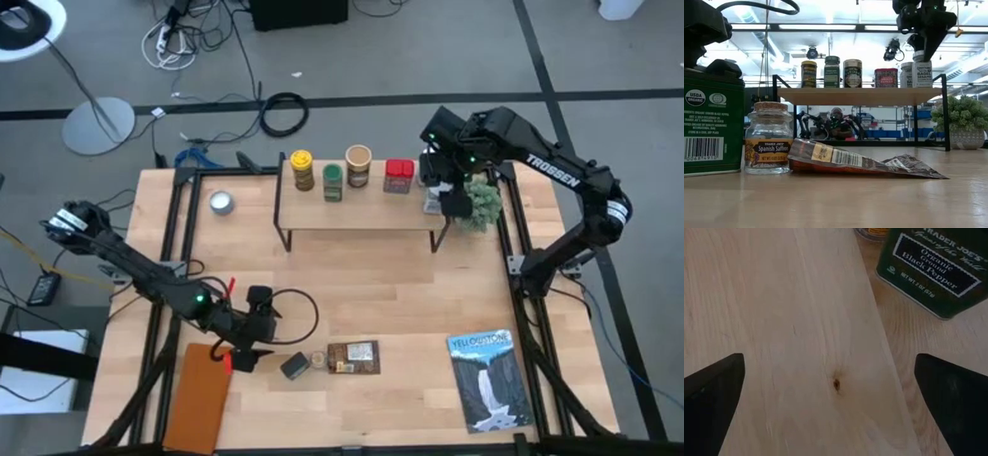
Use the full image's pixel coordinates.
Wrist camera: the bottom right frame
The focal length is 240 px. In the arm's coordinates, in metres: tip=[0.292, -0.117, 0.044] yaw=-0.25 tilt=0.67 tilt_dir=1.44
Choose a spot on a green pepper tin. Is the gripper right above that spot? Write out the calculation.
Green pepper tin: pixel (957, 248)
Where the gripper would land: (833, 376)
Error right in the picture ~ 0.054 m
Error up in the picture ~ 0.047 m
Picture right, in the arm's axes = (cos(yaw), sin(yaw)) = (cos(-0.25), sin(-0.25)) = (0.969, -0.247)
Picture up, in the arm's axes = (-sin(yaw), cos(yaw)) = (0.247, 0.969)
Move = error right * picture right + error up * picture up = 0.054 * (0.969, -0.247) + 0.047 * (0.247, 0.969) = (0.064, 0.032) m
Goal = tip + move = (0.292, -0.117) + (0.064, 0.032) = (0.356, -0.085) m
Distance to move = sqrt(0.064**2 + 0.032**2) = 0.072 m
Lined up (within 0.02 m)? 0.072 >= 0.02, so no
